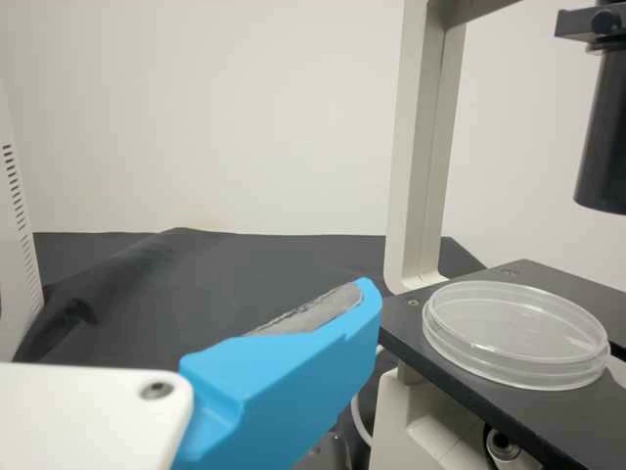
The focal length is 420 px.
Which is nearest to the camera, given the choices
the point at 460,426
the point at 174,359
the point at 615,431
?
the point at 615,431

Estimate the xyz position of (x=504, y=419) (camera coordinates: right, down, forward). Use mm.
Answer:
(86, 81, 189)

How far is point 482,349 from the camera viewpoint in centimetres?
20.5

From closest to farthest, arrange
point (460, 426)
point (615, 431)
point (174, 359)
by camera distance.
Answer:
point (615, 431), point (460, 426), point (174, 359)

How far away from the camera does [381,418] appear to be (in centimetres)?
30.3

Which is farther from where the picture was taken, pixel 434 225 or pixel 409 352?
pixel 434 225

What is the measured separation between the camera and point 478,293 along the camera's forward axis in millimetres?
262

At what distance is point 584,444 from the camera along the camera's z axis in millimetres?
172

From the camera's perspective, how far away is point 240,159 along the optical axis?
0.800 meters

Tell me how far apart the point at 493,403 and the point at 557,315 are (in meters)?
0.077

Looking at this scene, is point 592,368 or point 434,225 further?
point 434,225

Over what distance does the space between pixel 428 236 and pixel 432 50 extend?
0.136 metres

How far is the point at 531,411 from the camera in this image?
189 millimetres

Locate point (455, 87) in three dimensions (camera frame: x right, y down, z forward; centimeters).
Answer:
(10.7, -10.8, 31.2)

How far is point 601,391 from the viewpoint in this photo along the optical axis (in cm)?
20.0

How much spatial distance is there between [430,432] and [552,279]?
141 millimetres

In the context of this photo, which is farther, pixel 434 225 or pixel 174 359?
pixel 174 359

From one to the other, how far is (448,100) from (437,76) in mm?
20

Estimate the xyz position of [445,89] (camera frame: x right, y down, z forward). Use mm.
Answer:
(99, -106, 310)

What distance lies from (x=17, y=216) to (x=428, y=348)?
0.444 metres

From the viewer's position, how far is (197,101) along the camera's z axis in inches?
30.03

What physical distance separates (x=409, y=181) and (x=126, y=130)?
63.9 cm

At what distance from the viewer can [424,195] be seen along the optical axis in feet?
1.075
